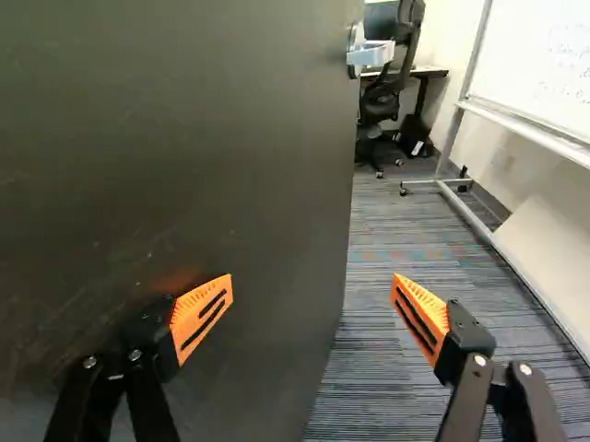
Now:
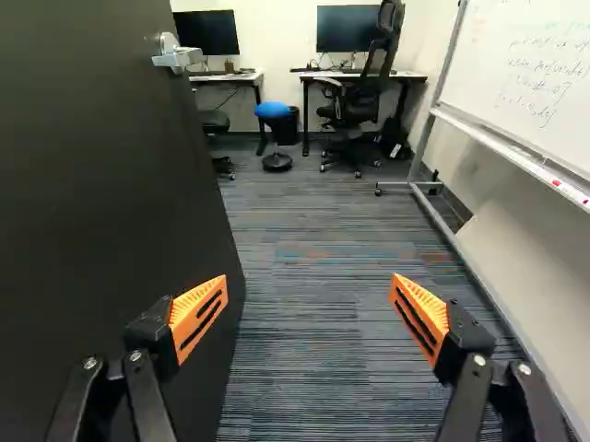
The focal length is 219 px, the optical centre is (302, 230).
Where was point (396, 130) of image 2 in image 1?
[417, 127]
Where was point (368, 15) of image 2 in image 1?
[384, 12]
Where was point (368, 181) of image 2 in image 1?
[391, 181]
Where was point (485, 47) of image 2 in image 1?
[519, 35]
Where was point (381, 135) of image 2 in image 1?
[400, 133]
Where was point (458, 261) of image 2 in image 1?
[499, 261]
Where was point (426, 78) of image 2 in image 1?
[447, 72]
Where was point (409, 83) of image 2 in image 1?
[428, 78]
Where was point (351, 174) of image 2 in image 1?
[373, 175]
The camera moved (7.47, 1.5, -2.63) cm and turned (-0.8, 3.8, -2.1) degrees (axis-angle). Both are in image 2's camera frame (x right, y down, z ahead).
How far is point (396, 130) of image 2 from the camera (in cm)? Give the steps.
In image 1: (417, 127)
Lens distortion: small
With the camera's turn undone = (417, 127) rotated by (0.8, -3.8, 2.1) degrees = (403, 131)
Disparity in x = 403 - 396 = 7 px, too small to triangulate
Depth by eye: about 243.7 cm
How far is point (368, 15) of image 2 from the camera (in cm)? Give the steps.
In image 1: (384, 12)
Lens distortion: small
With the camera's turn undone = (384, 12) rotated by (0.8, -3.8, 2.1) degrees = (377, 14)
Disparity in x = 377 - 368 = 9 px, too small to triangulate
Depth by eye: about 194.1 cm
